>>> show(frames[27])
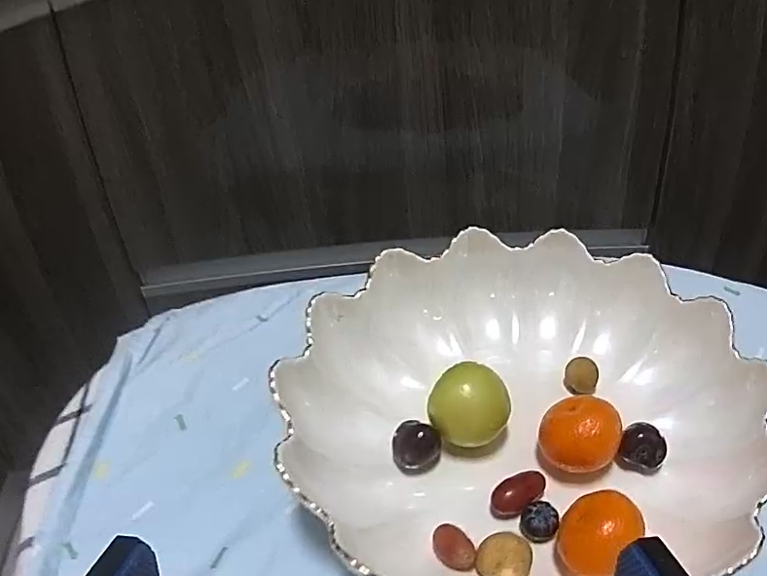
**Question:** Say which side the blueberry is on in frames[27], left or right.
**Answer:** Right.

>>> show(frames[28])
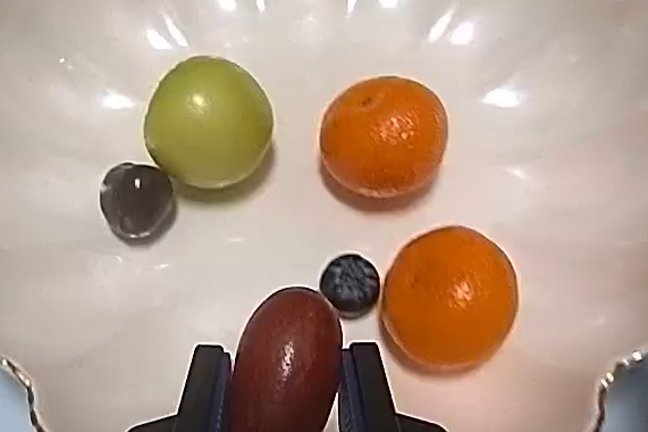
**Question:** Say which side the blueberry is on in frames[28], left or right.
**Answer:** Left.

